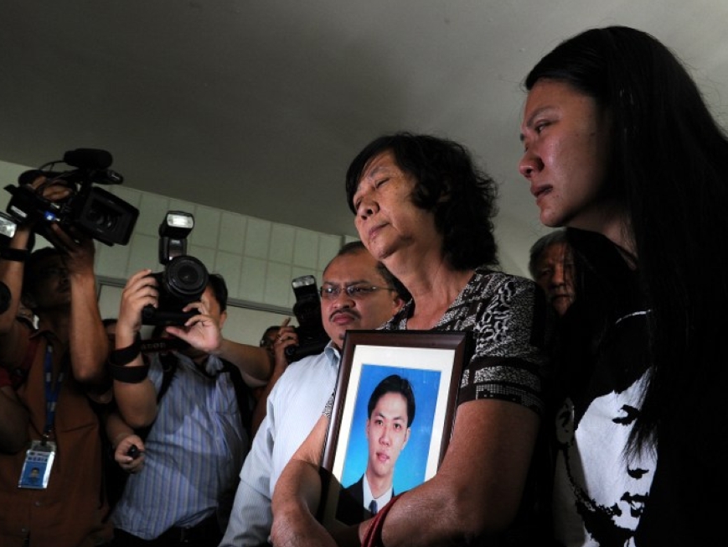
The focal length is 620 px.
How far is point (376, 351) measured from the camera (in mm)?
902

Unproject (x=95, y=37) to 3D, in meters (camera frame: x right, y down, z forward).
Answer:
(-1.14, -1.00, 2.64)

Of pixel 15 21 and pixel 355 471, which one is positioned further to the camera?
pixel 15 21

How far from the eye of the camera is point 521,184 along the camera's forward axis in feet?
12.0

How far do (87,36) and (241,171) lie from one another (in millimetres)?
1268

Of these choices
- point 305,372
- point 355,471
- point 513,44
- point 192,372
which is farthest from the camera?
point 513,44

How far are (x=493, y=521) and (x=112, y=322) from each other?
87.3 inches

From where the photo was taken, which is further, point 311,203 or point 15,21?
point 311,203

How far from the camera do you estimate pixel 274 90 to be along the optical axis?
9.58 ft

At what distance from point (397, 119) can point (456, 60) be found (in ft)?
1.76

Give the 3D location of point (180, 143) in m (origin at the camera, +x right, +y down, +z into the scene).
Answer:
(-1.03, -0.73, 3.47)

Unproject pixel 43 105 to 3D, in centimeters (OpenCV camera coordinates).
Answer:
(-165, -87, 319)

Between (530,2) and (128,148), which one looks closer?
(530,2)

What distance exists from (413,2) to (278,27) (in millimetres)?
564

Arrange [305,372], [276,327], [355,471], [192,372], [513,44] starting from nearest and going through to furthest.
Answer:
1. [355,471]
2. [305,372]
3. [192,372]
4. [513,44]
5. [276,327]

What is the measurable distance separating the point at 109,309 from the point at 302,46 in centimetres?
238

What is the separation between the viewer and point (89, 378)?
1791 millimetres

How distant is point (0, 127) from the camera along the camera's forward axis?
137 inches

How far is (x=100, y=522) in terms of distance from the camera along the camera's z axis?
172 centimetres

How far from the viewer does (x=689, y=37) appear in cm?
239

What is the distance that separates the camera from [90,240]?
6.05 feet

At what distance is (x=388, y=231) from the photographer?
1032mm

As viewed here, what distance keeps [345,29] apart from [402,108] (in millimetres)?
595
